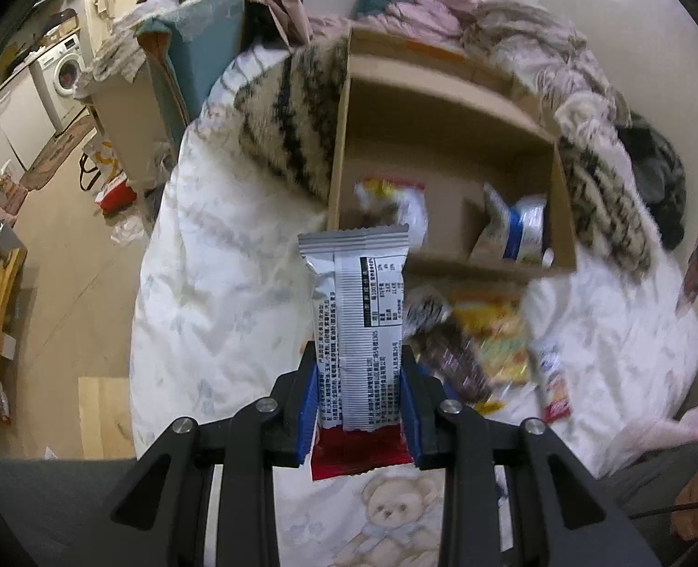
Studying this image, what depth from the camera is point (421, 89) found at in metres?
0.24

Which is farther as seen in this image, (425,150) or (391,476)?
(425,150)

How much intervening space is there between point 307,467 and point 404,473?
86 millimetres

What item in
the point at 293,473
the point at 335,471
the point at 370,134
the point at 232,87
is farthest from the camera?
the point at 232,87

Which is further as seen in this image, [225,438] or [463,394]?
[463,394]

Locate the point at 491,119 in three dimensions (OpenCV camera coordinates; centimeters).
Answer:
(16.7, -19.3, 26.2)

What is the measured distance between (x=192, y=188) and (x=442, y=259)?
329 millimetres

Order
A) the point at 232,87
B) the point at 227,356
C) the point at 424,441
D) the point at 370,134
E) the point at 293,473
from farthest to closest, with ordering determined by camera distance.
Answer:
1. the point at 232,87
2. the point at 370,134
3. the point at 227,356
4. the point at 293,473
5. the point at 424,441

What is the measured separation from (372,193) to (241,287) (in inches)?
6.26

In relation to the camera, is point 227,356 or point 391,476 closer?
point 391,476

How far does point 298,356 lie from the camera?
250 millimetres

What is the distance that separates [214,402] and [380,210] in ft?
0.79

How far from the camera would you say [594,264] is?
1.150 feet

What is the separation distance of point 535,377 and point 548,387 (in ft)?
0.07

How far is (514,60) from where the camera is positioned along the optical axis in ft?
2.12

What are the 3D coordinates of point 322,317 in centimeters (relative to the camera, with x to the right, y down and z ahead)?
(-0.9, 1.2, 10.2)

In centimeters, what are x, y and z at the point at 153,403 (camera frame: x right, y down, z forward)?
(-18.9, 11.6, 20.7)

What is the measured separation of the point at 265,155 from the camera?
0.32 m

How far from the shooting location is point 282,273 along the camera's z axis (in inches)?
11.33

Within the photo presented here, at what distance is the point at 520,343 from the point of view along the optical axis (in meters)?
0.26

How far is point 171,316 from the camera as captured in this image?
0.25 meters

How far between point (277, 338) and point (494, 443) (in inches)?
8.70

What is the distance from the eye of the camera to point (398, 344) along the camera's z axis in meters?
0.10
